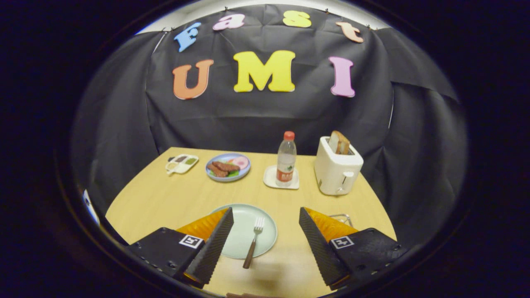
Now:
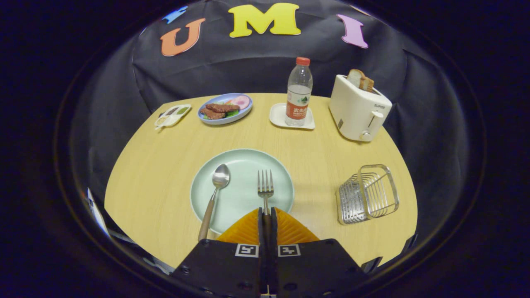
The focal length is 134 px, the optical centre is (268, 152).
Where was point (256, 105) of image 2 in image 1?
[253, 167]
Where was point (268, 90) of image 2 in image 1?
[264, 150]
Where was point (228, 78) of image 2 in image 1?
[231, 135]
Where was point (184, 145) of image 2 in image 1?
[194, 194]
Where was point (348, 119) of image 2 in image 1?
[325, 180]
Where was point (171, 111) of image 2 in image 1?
[180, 159]
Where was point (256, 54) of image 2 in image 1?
[255, 115]
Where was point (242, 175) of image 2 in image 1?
[240, 222]
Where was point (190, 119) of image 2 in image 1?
[198, 171]
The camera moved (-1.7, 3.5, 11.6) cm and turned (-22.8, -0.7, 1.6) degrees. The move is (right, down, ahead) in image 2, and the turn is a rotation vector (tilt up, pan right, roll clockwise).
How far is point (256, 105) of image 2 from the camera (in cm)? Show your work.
Same point in image 1: (253, 167)
Lens distortion: too large to triangulate
Depth ≈ 49.4 cm
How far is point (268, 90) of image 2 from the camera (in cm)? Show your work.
Same point in image 1: (264, 150)
Lens distortion: too large to triangulate
Depth ≈ 66.0 cm
